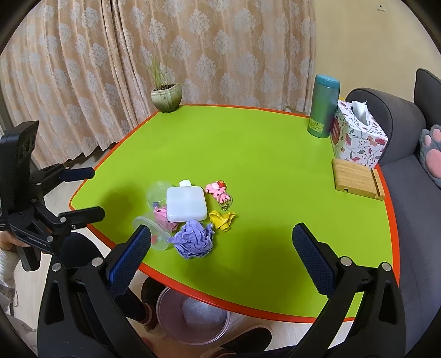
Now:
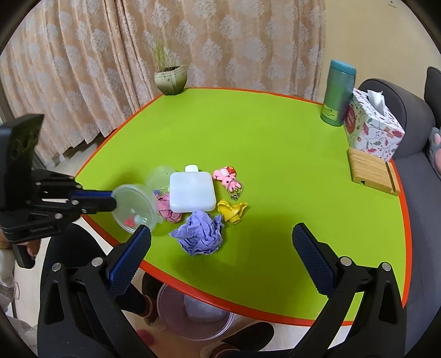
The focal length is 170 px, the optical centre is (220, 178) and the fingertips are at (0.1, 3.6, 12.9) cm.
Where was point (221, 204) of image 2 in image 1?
[212, 214]
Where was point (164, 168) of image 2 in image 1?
[162, 183]
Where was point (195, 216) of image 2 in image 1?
[188, 225]
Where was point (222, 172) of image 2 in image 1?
[213, 186]
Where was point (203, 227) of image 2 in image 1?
[195, 234]
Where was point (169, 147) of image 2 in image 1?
[166, 163]
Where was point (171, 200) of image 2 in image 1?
[168, 212]
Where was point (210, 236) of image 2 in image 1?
[201, 241]
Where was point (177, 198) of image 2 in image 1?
[173, 209]
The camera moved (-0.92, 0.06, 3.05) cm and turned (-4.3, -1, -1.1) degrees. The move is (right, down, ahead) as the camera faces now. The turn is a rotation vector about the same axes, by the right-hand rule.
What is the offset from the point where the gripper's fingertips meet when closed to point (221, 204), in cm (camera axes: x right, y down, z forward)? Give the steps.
In image 1: (212, 214)
Lens distortion: small
Corrected for the turn = (212, 214) rotated by (4.3, 1, 1.1) degrees = (214, 201)
Parallax in x = 214 - 221 = -7 px, too small to triangulate
Depth by eye ≈ 20.0 cm
Right of the camera = (x - centre x) * depth / focal length = (221 - 220) * 20.0 / 170 = 0.1 cm
Down from the camera = (y - centre y) * depth / focal length = (204 - 178) * 20.0 / 170 = 3.1 cm
From the fingertips = (right, down, depth) - fingertips = (0.1, 3.1, 20.0) - (0.1, 3.6, 12.9) = (0.0, -0.5, 7.1) cm
If I closed now, would that point be between the fingertips? no
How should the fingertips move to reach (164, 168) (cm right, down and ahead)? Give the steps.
In image 1: (162, 183)
Lens distortion: small
Corrected for the turn = (162, 183) rotated by (4.3, 1, 1.1) degrees = (165, 169)
Parallax in x = 165 - 164 = 1 px, too small to triangulate
Depth by eye ≈ 28.5 cm
Right of the camera ≈ -9.8 cm
Down from the camera ≈ -1.7 cm
From the fingertips = (right, down, depth) - fingertips = (-9.8, -1.7, 28.5) - (0.1, 3.6, 12.9) = (-9.9, -5.3, 15.6) cm
If I closed now, would that point be between the fingertips? no
